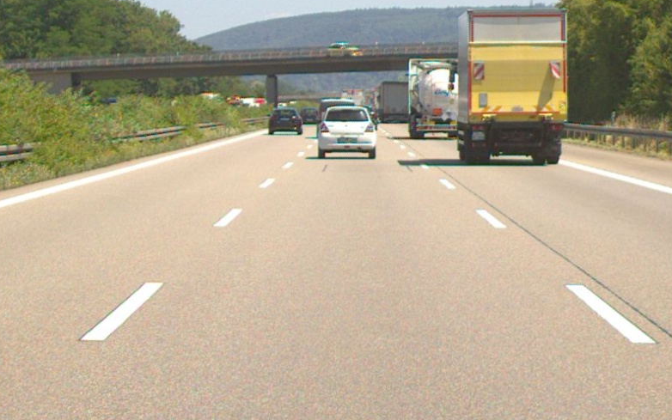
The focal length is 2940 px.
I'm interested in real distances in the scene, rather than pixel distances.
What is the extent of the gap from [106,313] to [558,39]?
5399 cm

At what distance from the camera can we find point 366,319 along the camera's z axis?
2073cm

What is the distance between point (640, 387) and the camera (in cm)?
1590

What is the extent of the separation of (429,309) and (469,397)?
6.14 m

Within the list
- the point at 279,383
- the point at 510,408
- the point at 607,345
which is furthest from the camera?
the point at 607,345

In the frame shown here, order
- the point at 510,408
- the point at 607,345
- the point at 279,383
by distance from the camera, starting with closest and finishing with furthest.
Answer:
the point at 510,408
the point at 279,383
the point at 607,345

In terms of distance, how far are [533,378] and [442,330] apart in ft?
11.5

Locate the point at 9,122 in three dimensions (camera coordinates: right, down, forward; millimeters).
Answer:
(-6074, -1629, 54954)

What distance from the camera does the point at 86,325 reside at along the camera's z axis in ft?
65.2

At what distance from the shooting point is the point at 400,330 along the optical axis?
1984cm

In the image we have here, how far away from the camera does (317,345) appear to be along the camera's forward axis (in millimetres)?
18345

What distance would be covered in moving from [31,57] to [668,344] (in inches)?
1826

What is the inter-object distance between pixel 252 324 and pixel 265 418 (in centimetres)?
582

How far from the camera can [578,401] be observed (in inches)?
595

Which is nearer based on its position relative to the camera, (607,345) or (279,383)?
(279,383)

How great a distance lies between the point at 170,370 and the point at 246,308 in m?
4.98

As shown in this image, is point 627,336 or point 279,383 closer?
point 279,383

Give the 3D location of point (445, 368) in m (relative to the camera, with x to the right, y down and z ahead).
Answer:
(0.63, 0.90, 16.91)

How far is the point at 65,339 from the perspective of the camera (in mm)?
18966

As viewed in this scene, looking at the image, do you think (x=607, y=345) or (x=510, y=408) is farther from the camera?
(x=607, y=345)

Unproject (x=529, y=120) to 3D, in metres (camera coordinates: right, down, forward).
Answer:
(4.88, -2.23, 74.16)

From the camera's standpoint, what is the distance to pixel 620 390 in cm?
1564

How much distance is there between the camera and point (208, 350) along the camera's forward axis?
18.1m
